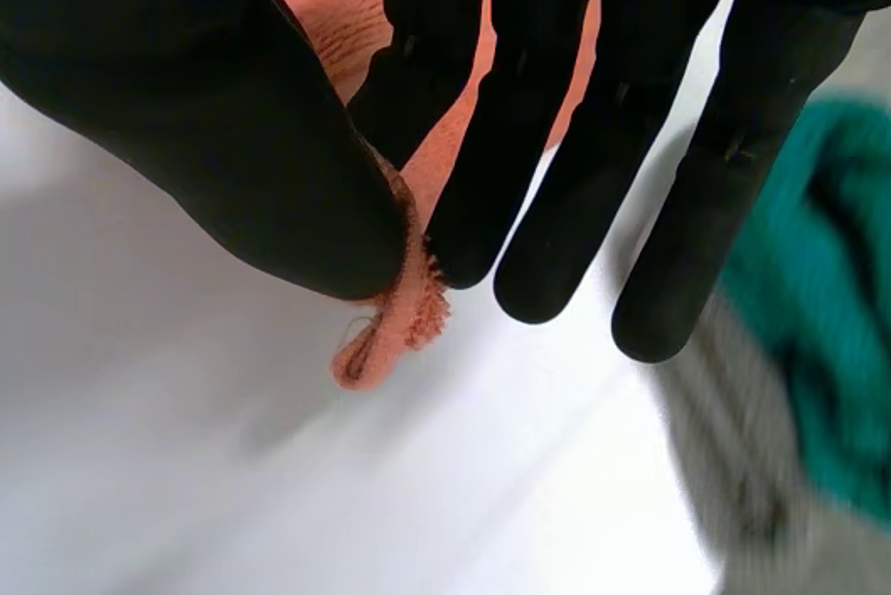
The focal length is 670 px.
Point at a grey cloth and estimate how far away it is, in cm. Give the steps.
Pixel: (721, 388)
Opposite edges: (675, 454), (793, 424)
Size in the image = √((793 − 675)² + (454 − 424)²) = 122 px
Actual size ≈ 5.8 cm
Depth = focal length × actual size / size in the image = 670 × 5.8 / 122 = 31.9 cm
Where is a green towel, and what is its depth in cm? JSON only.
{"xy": [834, 278], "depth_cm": 23.7}
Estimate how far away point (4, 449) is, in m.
0.15
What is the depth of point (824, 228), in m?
0.23
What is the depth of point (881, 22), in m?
0.55
